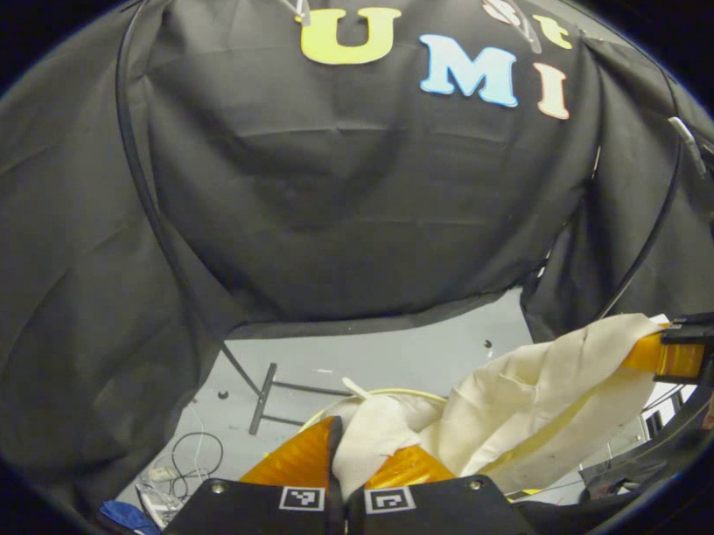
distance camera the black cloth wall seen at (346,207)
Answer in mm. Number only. 926
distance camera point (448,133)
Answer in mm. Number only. 785
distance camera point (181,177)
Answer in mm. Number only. 769
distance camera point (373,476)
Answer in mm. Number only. 78
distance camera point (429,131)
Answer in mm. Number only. 778
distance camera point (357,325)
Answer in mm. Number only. 1277
